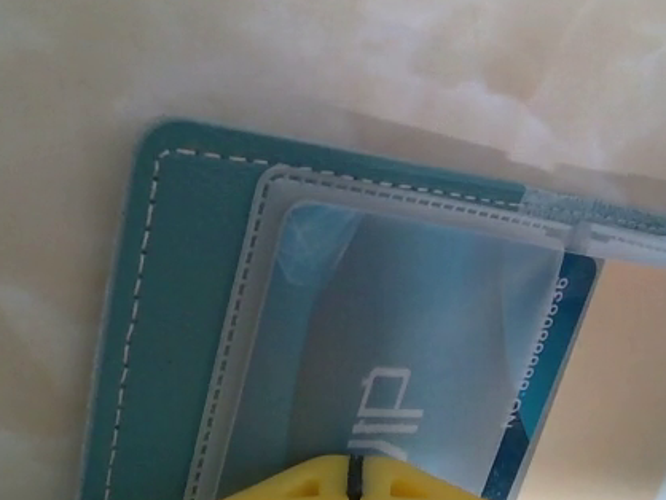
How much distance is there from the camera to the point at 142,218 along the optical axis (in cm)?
7.5

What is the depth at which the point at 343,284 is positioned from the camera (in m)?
0.085

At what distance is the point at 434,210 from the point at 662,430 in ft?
0.245

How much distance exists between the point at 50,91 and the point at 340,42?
3.5cm

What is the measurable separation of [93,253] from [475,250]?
52mm

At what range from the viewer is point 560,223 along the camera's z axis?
3.82 inches

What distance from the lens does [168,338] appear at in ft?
0.261

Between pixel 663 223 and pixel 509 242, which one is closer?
pixel 509 242

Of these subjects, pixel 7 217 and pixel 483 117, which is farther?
pixel 483 117

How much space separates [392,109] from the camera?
88mm

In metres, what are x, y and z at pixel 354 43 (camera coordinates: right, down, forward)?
(0.003, -0.027, 0.082)

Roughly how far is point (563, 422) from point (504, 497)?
1.7 centimetres

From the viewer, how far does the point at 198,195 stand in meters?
0.076

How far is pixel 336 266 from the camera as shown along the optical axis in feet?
0.276

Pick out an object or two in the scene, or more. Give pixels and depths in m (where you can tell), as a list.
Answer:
- clear sleeve (257, 352)
- table (329, 2): 0.079 m
- blue card (410, 336): 0.091 m
- holder (161, 352): 0.080 m

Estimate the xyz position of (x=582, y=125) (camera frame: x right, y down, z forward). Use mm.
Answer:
(42, -21, 104)

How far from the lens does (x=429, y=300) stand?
0.091 meters
